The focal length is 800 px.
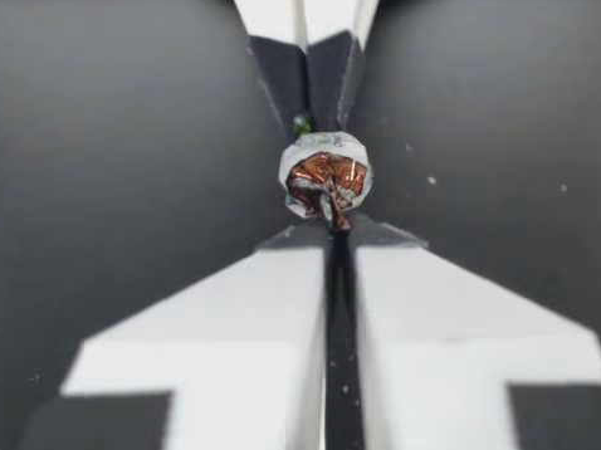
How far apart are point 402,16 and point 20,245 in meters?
0.28

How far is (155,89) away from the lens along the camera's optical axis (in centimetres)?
48.5

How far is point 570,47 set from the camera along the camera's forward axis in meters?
0.50

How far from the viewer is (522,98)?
464 millimetres

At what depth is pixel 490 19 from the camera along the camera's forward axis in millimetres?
522

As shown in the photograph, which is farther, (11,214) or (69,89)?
(69,89)

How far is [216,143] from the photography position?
449mm

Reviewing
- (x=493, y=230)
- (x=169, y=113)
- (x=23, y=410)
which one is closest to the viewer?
(x=23, y=410)

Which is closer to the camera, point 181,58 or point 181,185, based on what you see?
point 181,185

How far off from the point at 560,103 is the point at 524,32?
75 mm

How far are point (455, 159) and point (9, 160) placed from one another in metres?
0.24

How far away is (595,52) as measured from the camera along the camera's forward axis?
0.49 metres

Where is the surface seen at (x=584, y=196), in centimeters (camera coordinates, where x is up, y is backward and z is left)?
(1.5, -40.8, -14.7)

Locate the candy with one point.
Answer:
(326, 175)

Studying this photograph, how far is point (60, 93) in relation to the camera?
487 millimetres

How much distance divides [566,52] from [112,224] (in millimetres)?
296

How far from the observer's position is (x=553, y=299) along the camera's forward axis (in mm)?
363

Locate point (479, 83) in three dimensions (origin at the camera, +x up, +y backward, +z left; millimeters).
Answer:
(85, -476, -108)
